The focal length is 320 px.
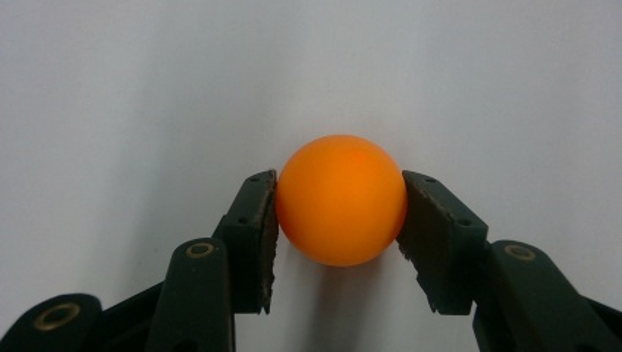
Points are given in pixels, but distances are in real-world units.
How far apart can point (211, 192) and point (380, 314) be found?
0.08m

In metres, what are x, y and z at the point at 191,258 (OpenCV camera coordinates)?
(-0.024, 0.016, 0.063)

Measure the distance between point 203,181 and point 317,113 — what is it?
0.188 feet

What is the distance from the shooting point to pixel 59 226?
141 mm

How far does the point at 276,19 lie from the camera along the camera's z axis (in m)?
0.15

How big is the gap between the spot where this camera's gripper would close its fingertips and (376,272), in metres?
0.04

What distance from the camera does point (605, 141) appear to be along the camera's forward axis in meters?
0.12

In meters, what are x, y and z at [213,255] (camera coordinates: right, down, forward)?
(-0.020, 0.016, 0.064)

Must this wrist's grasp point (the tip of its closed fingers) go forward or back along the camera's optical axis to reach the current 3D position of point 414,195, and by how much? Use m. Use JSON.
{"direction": "back", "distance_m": 0.030}

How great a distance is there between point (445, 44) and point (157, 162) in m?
0.14

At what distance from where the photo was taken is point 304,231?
0.257 feet

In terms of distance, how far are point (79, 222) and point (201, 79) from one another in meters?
0.08

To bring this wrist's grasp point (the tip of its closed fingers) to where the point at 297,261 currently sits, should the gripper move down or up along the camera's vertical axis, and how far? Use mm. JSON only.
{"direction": "down", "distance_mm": 27}

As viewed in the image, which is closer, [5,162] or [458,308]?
[458,308]

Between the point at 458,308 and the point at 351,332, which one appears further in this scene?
the point at 351,332

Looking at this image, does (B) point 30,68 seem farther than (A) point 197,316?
Yes

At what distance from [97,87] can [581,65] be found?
21.4cm

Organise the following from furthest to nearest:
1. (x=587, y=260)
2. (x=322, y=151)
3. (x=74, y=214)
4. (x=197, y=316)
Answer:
(x=74, y=214) > (x=587, y=260) > (x=322, y=151) > (x=197, y=316)

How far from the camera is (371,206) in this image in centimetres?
7.5

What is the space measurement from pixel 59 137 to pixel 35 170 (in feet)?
0.06

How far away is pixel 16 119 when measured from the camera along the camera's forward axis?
0.496 ft

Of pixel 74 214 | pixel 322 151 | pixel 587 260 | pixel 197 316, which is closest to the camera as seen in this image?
pixel 197 316

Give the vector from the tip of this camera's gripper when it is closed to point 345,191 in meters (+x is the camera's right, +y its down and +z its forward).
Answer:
(-0.002, -0.004, -0.039)

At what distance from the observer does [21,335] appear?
0.05 meters

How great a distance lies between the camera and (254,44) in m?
0.14

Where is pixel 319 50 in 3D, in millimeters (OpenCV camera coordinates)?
(4, -56, 142)

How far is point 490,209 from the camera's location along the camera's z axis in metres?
0.12
